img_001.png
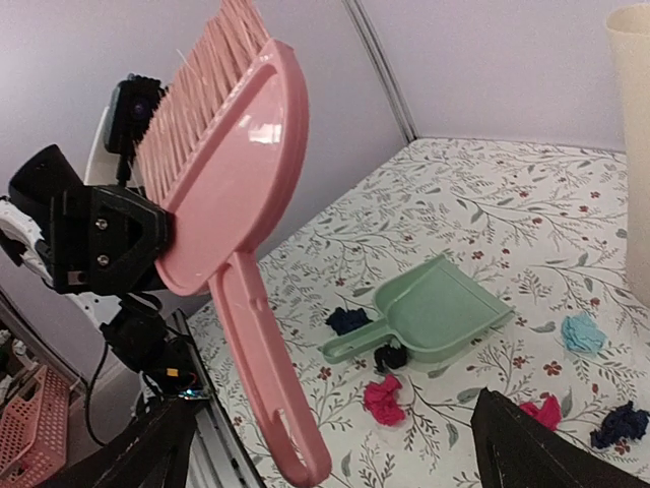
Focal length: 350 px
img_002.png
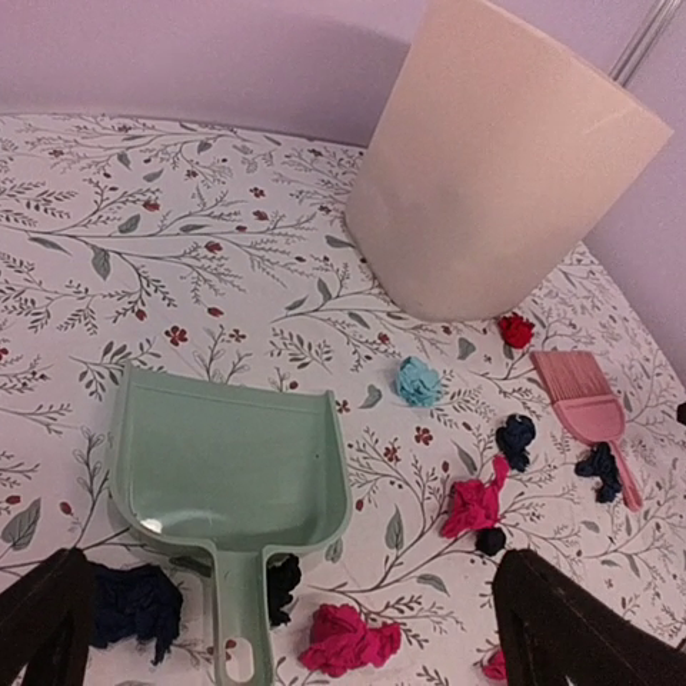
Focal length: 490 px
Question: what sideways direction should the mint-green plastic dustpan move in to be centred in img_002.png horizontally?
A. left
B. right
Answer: B. right

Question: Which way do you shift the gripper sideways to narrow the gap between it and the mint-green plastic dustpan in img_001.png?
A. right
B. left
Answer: A. right

